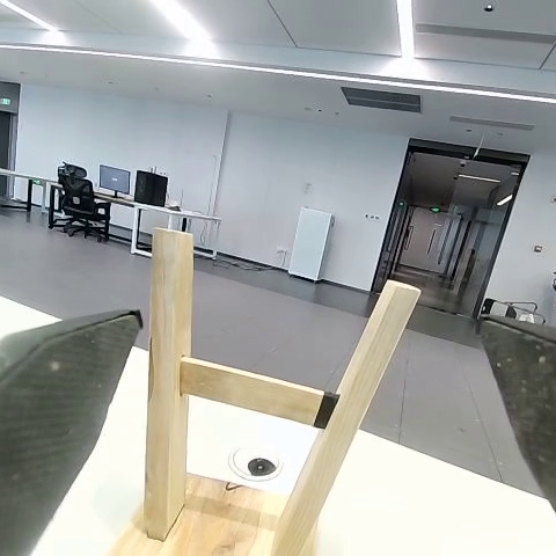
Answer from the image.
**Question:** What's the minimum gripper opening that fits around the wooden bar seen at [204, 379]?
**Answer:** 0.027 m

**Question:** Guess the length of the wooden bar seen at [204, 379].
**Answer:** 0.103 m

